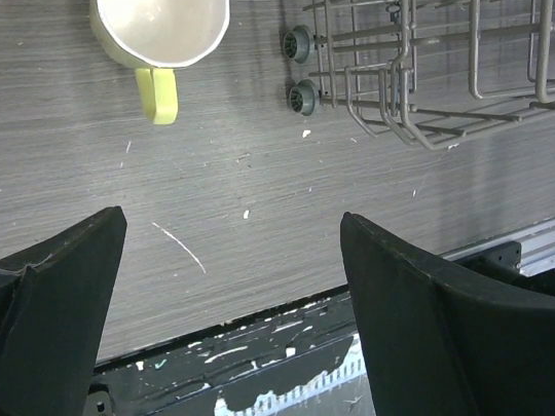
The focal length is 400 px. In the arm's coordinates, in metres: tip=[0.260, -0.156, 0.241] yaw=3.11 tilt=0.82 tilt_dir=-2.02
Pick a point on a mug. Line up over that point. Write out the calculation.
Mug: pixel (158, 15)
Spot straight below the gripper: (131, 153)
Offset right in the image: about 0.022 m
Offset up in the image: about 0.116 m
Image right, in the arm's axes = (cos(yaw), sin(yaw)) = (cos(3.11), sin(3.11)) = (-1.000, 0.032)
Image up, in the arm's axes = (-sin(yaw), cos(yaw)) = (-0.032, -1.000)
Move = offset right * image right + offset up * image up = 0.022 * (-1.000, 0.032) + 0.116 * (-0.032, -1.000) = (-0.026, -0.115) m
Goal = tip + move = (0.260, -0.156) + (-0.026, -0.115) = (0.234, -0.271) m
Distance to move = sqrt((-0.026)^2 + (-0.115)^2) = 0.118 m
Lined up before the move (within 0.02 m)? 0.118 >= 0.02, so no
